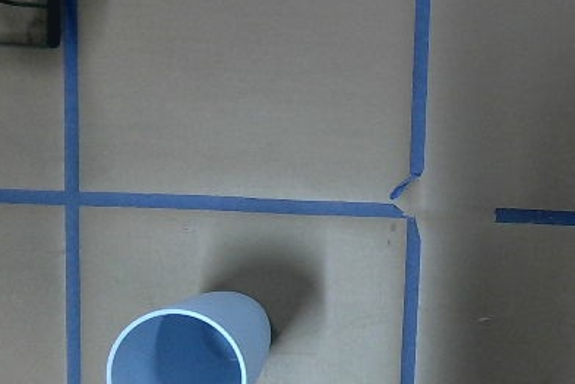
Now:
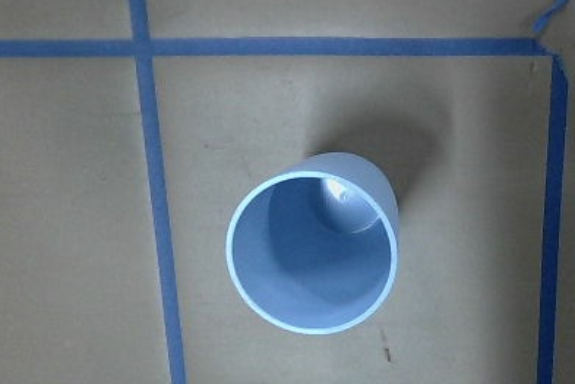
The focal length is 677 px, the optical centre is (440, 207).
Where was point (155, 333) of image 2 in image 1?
out of view
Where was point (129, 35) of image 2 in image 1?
[62, 188]
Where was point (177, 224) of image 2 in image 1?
[86, 347]
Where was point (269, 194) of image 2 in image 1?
[155, 325]
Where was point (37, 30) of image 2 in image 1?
out of view
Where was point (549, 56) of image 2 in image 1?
[406, 218]
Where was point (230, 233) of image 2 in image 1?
[111, 357]
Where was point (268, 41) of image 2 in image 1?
[176, 198]
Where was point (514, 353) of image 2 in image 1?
out of view
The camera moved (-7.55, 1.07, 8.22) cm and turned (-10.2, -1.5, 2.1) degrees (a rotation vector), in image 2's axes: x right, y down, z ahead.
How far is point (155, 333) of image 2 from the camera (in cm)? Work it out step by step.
Same point in image 1: out of view, so can't triangulate
Estimated depth ~ 44.0 cm
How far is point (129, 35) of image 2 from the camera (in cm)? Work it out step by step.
Same point in image 1: (62, 188)
Lens distortion: small
Without the rotation = (62, 188) rotated by (10.2, 1.5, -2.1) degrees = (75, 80)
Parallax in x = 75 - 129 = -54 px
Pixels from centre = 75 - 440 = -365 px
Depth = (focal length * move right - pixels from centre * move ahead) / parallax = (677 * (-7.55) - (-365) * 8.22) / (-54) = (-5111.35 - (-3000.3)) / (-54) = -2111.05 / (-54) = 39.1 cm
